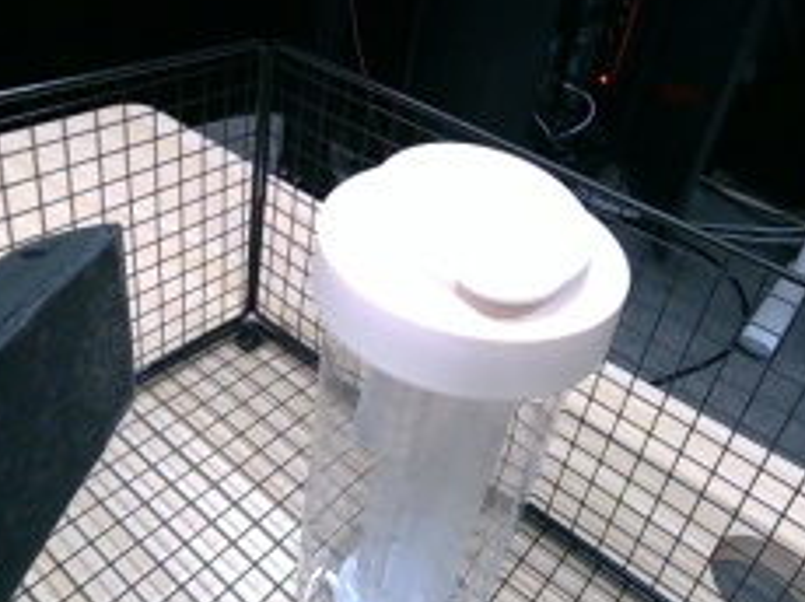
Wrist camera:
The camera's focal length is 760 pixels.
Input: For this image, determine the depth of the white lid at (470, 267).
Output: About 17.4 centimeters
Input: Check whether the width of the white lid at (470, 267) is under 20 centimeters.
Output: Yes
